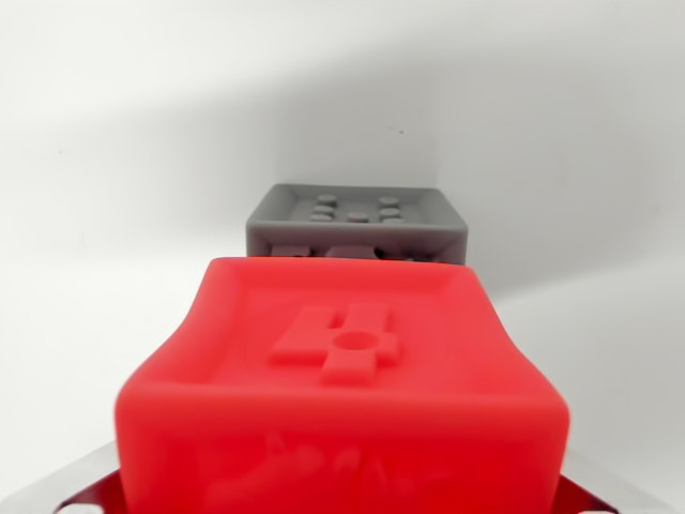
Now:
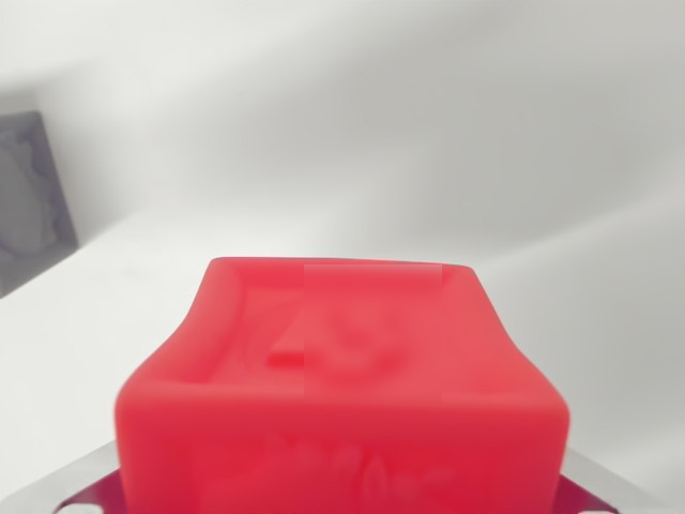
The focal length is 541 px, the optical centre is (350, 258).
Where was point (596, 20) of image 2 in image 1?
out of view
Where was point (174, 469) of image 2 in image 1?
moved
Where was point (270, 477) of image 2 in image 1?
moved
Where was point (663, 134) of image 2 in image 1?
out of view
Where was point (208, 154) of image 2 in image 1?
[599, 262]
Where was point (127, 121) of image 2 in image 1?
[527, 215]
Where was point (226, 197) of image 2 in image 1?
[600, 308]
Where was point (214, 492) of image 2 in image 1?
moved
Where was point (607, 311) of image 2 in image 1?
out of view
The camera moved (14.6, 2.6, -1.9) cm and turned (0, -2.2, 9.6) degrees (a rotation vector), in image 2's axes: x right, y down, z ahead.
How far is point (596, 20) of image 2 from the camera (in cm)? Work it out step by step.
Match in image 1: out of view, so can't triangulate
Estimated depth: about 19.1 cm
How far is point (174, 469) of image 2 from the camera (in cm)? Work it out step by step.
Match in image 1: it moved, so can't triangulate
Estimated depth: about 7.0 cm
